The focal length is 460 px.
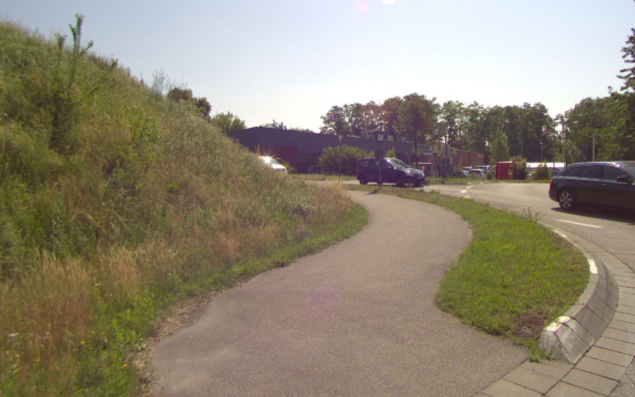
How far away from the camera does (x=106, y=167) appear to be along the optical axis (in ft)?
30.2

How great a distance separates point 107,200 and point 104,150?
2313mm

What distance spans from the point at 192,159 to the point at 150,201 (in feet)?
9.51

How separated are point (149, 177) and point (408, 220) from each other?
634 cm

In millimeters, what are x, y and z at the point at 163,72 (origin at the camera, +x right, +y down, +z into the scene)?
(-5032, -3935, 14883)

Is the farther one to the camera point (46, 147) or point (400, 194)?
point (400, 194)

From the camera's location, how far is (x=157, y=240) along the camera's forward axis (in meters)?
6.56

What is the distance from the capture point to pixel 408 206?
595 inches

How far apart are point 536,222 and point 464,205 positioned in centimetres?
393

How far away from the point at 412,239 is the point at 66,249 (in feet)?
19.2

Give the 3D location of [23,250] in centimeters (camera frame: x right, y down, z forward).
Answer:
(-384, 65, 613)

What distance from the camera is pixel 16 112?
8.70m

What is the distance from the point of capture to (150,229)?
7.86m

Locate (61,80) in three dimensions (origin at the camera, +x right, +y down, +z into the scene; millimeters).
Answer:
(-5959, -2640, 10635)

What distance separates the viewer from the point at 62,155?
338 inches

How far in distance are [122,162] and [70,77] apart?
235 cm

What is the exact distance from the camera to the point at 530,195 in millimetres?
18857

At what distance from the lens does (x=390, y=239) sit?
30.1ft

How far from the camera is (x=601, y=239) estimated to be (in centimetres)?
914

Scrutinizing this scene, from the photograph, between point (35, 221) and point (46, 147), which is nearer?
point (35, 221)

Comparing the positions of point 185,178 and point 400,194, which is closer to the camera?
point 185,178

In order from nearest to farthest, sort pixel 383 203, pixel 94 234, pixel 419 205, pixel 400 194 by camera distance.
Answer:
pixel 94 234 < pixel 419 205 < pixel 383 203 < pixel 400 194

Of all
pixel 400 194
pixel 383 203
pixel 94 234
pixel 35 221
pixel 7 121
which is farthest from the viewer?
pixel 400 194
